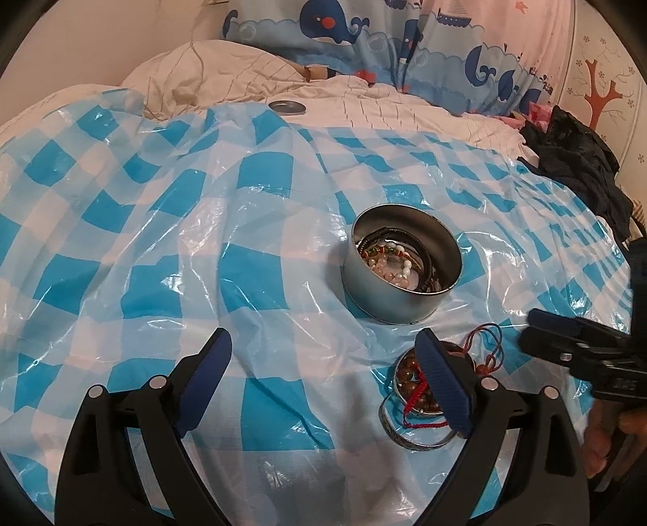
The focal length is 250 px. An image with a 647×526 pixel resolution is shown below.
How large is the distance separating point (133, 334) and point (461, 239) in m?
0.329

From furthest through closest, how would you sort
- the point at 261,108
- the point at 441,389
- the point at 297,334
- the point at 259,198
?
the point at 261,108
the point at 259,198
the point at 297,334
the point at 441,389

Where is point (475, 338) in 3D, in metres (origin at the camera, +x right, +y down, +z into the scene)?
(0.138, 0.067, 0.186)

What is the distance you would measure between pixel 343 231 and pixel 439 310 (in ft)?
0.396

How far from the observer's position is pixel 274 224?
0.217m

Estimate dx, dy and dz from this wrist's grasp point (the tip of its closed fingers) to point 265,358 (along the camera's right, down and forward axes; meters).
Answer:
(-0.037, 0.028, 0.023)

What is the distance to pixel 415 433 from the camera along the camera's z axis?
127mm

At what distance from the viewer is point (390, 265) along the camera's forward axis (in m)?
0.227

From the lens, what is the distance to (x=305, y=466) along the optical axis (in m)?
0.099

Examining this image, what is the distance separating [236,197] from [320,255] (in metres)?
0.093

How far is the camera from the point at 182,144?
335mm

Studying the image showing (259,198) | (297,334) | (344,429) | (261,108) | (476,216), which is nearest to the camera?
(344,429)

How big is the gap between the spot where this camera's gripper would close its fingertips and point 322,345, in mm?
45

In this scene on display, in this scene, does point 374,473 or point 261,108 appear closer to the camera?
point 374,473

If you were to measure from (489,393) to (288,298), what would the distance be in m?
0.153

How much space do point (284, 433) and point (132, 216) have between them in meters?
0.260

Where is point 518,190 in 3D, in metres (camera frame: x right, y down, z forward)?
(0.464, -0.172, 0.432)

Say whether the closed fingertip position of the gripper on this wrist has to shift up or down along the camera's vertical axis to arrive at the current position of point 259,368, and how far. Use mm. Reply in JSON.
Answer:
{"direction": "down", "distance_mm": 33}

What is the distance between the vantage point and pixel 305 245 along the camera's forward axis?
22.6cm

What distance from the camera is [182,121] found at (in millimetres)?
344

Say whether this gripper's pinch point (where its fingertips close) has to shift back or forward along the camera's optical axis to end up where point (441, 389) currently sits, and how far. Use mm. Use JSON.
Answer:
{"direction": "back", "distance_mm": 50}

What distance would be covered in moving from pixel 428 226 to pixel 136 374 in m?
0.271

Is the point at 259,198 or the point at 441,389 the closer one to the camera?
the point at 441,389

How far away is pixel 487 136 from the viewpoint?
2.232ft

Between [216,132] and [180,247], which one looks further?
[216,132]

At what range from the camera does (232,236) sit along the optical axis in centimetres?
19.6

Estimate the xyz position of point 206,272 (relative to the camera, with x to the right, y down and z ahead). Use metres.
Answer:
(-0.091, 0.007, 0.181)
